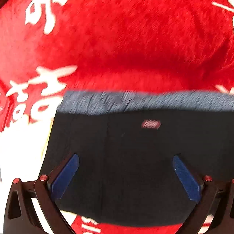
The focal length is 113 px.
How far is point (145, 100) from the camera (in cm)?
15.7
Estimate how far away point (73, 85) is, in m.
0.232
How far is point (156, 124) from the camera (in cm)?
15.3
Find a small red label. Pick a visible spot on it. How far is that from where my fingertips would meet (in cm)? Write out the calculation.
Where the fingertips would meet: pixel (124, 149), depth ≈ 13.1 cm
Small red label: pixel (150, 124), depth ≈ 15.4 cm
Forward = object depth − fingertip depth = 15.4 − 13.1 = 2.3 cm
Right of the fingertips ≈ 3.7 cm
Down from the fingertips ≈ -2.9 cm
Straight-line distance = √(forward² + right² + down²) = √(2.3² + 3.7² + (-2.9)²) = 5.2 cm
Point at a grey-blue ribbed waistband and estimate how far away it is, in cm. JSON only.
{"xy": [160, 101], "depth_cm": 15.3}
